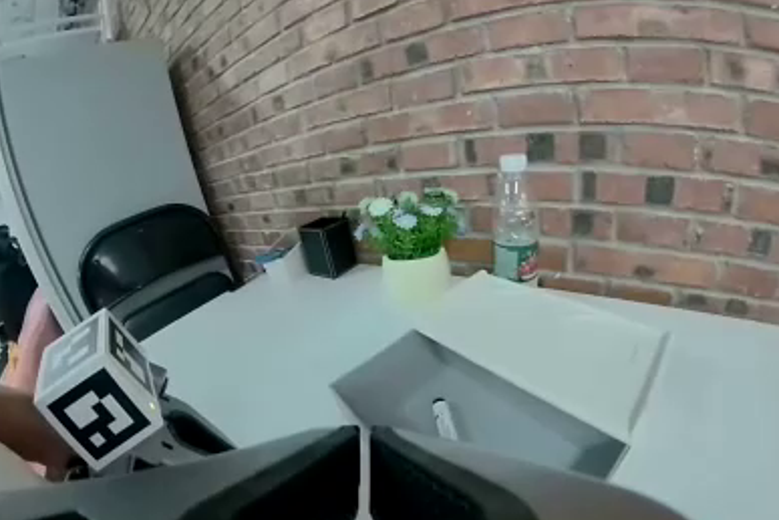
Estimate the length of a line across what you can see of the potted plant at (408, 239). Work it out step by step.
Physical span: about 18.7 cm
Edge pixels: (404, 193), (415, 301)
Span in pixels = sqrt((415 - 404)^2 + (301 - 193)^2) = 109 px
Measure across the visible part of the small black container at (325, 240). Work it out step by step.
Physical span: about 11.3 cm
Edge pixels: (304, 252), (353, 243)
Span in pixels = sqrt((353 - 304)^2 + (252 - 243)^2) = 50 px
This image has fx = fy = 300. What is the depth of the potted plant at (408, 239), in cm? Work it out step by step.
Depth = focal length * physical span / span in pixels = 300 * 18.7 / 109 = 51.5 cm
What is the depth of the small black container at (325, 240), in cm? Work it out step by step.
Depth = focal length * physical span / span in pixels = 300 * 11.3 / 50 = 67.8 cm
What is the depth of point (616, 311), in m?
0.39
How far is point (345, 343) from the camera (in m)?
0.45
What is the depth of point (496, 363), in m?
0.26
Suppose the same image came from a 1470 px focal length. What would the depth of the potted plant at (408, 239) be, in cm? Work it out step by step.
Depth = focal length * physical span / span in pixels = 1470 * 18.7 / 109 = 252.2 cm
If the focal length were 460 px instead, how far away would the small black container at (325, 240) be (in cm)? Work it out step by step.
Depth = focal length * physical span / span in pixels = 460 * 11.3 / 50 = 104.0 cm
